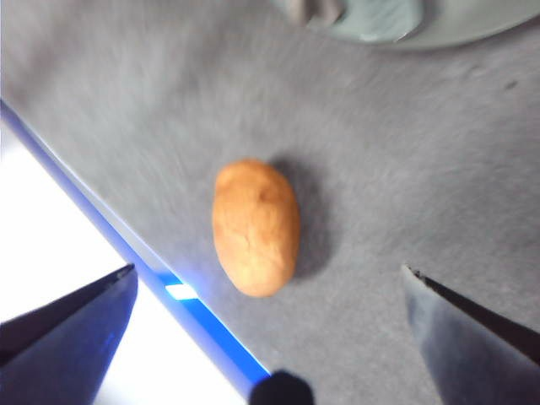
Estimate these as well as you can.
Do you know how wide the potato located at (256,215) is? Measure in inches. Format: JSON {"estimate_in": 2.3}
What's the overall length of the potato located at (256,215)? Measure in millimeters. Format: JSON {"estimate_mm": 90}
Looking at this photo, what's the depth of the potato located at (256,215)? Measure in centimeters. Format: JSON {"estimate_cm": 24.0}
